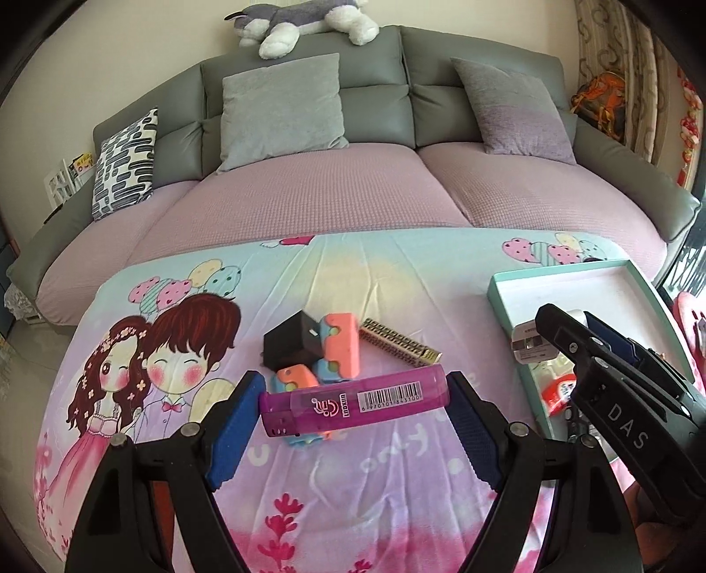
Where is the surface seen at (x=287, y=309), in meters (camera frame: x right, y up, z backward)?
(-0.073, -0.006, -0.300)

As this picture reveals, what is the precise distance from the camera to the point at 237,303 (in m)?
0.312

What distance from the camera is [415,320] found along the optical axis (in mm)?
277

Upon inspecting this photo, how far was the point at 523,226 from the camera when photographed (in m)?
0.429

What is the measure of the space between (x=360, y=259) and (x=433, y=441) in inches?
9.18

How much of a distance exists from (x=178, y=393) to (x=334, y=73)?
934mm

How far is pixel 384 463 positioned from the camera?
189 mm

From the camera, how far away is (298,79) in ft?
2.001

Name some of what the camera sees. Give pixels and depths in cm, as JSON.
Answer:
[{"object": "cartoon-print cloth", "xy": [353, 273], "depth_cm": 32.7}, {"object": "studded gold bar", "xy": [399, 344], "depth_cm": 24.1}, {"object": "teal-rimmed tray", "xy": [564, 275], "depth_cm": 26.9}, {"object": "translucent purple lighter", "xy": [353, 403], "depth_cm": 10.3}, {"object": "black cube adapter", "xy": [293, 344], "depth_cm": 22.5}]

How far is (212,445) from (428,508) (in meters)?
0.177

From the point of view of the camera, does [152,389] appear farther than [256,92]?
No

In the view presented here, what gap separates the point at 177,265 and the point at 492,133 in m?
0.871

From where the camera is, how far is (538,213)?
0.427 meters

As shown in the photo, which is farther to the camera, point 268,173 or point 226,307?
point 268,173

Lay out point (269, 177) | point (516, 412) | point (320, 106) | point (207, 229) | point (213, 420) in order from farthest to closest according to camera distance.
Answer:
point (320, 106) → point (269, 177) → point (207, 229) → point (516, 412) → point (213, 420)

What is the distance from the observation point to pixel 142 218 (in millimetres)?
615

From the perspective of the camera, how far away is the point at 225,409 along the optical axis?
8.4cm

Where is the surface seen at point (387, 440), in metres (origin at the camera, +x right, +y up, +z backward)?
(0.030, -0.113, -0.202)
